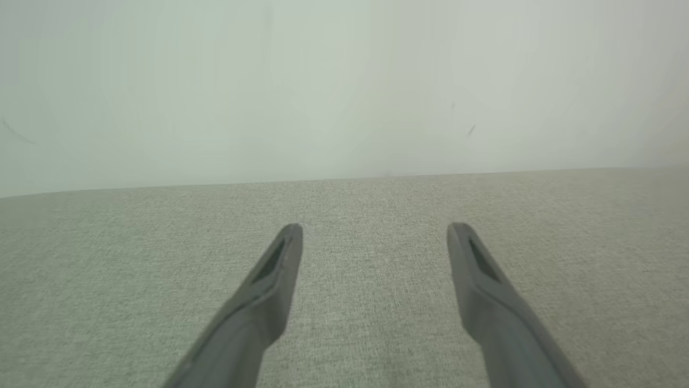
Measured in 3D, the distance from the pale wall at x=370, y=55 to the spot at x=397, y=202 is two hundred thirty-seven millimetres.
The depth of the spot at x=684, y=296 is one hundred seventy-nine millimetres.
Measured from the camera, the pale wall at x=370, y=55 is four hundred forty-seven millimetres away.
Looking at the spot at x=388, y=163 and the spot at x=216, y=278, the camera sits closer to the spot at x=216, y=278.
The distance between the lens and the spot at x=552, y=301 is one hundred seventy-nine millimetres.
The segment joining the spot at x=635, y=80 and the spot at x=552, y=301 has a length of four hundred ninety-three millimetres.
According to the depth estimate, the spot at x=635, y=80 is four hundred eighty-nine millimetres from the camera.
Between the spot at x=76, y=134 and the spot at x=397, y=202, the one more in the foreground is the spot at x=397, y=202.
